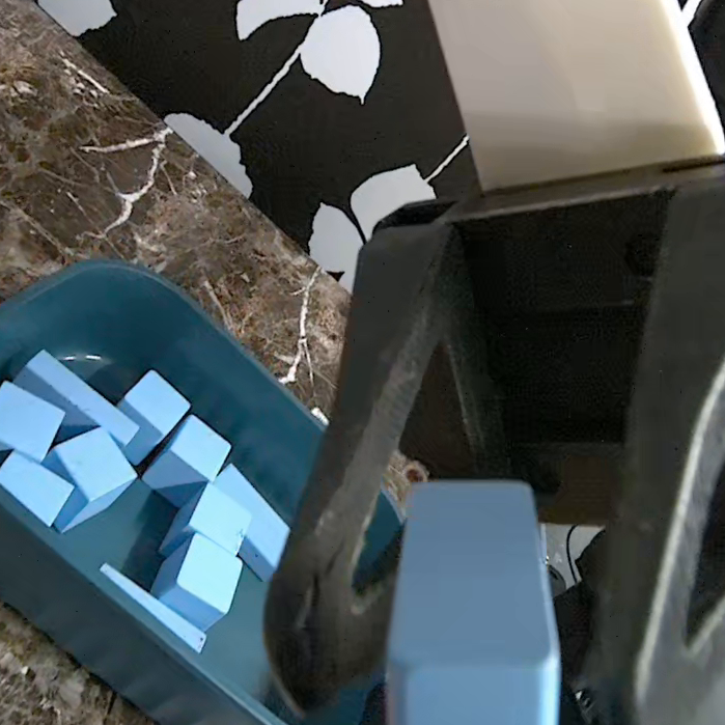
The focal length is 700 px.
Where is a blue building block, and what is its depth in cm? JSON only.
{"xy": [474, 682], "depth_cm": 5.7}
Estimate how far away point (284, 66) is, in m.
0.664
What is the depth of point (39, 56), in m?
0.546
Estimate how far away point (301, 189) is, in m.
0.716
